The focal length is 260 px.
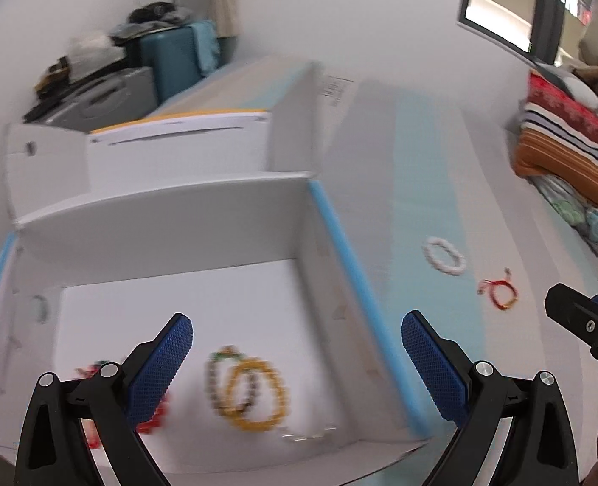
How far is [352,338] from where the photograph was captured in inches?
7.24

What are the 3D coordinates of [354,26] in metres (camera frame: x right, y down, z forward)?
(0.235, -0.905, 0.793)

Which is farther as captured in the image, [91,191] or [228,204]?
[91,191]

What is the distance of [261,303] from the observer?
10.74 inches

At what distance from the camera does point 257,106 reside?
662 mm

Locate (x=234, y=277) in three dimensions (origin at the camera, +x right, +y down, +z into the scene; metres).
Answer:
(-0.074, 0.040, 0.290)

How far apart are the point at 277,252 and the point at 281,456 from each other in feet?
0.719

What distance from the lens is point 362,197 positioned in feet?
1.396

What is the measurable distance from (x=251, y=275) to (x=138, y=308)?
138mm

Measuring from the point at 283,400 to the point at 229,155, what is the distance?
1.232 ft

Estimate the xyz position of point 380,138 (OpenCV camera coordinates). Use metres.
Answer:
(0.209, -0.269, 0.609)

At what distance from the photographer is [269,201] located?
0.243 m

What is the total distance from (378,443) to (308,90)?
32.2cm

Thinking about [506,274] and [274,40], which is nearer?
[506,274]

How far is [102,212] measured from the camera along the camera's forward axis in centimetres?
19.2

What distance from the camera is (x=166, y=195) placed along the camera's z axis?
0.205 metres

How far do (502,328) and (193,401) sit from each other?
0.393 m

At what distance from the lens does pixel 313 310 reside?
0.900ft

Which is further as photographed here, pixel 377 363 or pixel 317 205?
pixel 317 205

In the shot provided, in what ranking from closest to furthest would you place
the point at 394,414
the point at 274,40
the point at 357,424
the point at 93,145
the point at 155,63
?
1. the point at 394,414
2. the point at 357,424
3. the point at 93,145
4. the point at 155,63
5. the point at 274,40

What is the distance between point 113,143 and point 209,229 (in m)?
0.300

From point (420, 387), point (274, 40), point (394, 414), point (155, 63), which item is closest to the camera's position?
point (394, 414)

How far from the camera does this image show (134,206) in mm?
201
